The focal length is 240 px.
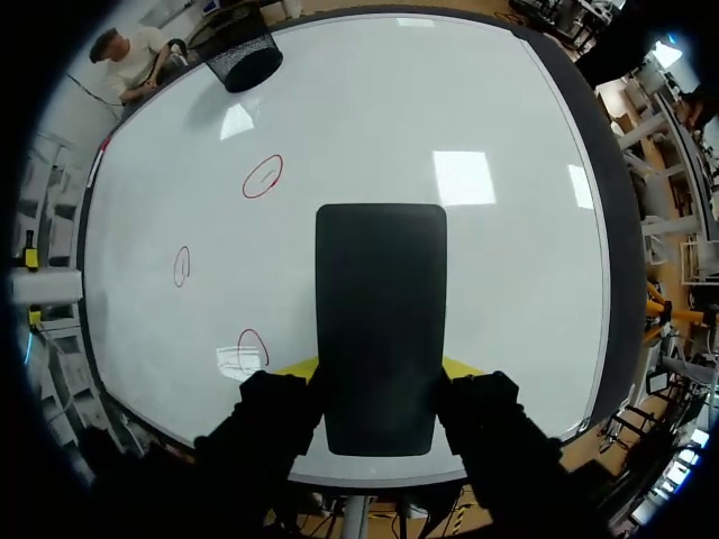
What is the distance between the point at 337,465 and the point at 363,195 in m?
0.253

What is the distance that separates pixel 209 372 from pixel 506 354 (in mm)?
280

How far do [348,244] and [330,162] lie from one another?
0.411 ft

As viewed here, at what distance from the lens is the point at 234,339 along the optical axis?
0.179 metres

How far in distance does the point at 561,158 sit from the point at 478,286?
0.174 m

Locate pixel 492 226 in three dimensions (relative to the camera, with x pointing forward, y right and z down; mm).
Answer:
(172, 95, -36)

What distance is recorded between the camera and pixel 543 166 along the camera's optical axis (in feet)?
0.558

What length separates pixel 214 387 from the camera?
0.179 meters

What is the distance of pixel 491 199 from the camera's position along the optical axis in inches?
6.77

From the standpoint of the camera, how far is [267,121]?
7.16 inches

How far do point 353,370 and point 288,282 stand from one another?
112mm

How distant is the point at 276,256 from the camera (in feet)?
0.585

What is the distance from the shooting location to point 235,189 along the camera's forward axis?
18.1 cm

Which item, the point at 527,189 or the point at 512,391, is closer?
the point at 512,391

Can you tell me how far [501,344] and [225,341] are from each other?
243 millimetres

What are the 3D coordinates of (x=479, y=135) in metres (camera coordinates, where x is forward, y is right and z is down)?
(0.173, 0.095, -0.122)

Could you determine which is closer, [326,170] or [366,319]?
[366,319]

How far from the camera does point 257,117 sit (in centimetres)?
18.3

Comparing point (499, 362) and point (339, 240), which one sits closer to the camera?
point (339, 240)

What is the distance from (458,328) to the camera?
0.564 feet

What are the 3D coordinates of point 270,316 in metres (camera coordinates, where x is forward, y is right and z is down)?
(0.178, -0.085, 0.037)
